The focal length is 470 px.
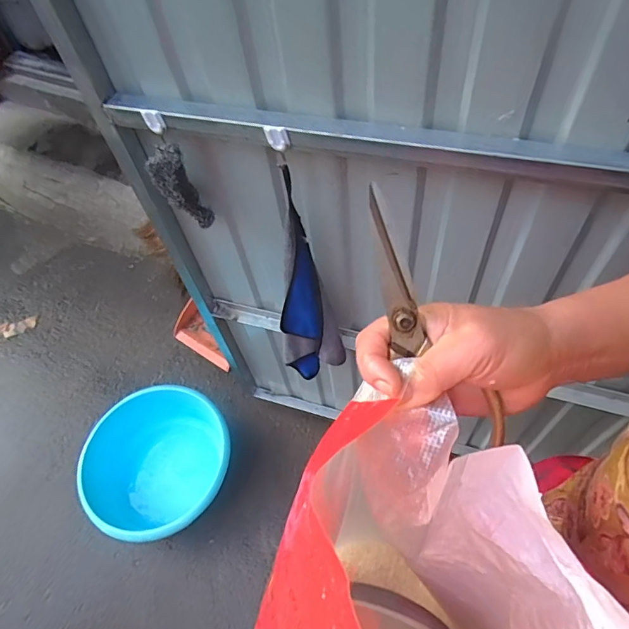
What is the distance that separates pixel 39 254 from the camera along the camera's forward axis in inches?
74.20

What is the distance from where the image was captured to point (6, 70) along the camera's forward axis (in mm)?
2162

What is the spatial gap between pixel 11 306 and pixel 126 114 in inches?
57.79

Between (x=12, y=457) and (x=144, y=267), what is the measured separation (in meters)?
0.770

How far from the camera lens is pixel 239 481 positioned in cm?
136.2

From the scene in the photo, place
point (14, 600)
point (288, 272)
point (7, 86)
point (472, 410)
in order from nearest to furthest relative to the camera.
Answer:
1. point (472, 410)
2. point (288, 272)
3. point (14, 600)
4. point (7, 86)

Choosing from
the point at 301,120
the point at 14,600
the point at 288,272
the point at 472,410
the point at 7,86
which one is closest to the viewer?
the point at 472,410

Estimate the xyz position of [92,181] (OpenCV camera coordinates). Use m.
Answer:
(-0.915, -0.545, 1.933)

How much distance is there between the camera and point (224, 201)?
0.733 m

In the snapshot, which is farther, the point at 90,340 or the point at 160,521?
the point at 90,340

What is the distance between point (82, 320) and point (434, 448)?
1.701m

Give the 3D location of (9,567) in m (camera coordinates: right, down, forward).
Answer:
(-0.829, 0.689, 1.278)

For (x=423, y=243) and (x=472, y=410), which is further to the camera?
(x=423, y=243)

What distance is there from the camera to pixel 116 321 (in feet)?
5.576

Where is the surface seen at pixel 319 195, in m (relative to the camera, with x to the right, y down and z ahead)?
(0.007, -0.170, 0.674)

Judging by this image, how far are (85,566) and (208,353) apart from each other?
69.1cm

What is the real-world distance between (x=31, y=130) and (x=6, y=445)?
59.87 inches

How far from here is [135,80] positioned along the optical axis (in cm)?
58.2

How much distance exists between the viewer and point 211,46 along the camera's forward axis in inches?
20.55

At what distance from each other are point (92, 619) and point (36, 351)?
880mm

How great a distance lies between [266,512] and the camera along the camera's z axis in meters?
1.328

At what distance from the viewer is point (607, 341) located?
0.291 metres

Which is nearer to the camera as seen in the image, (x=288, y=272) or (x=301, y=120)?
(x=301, y=120)
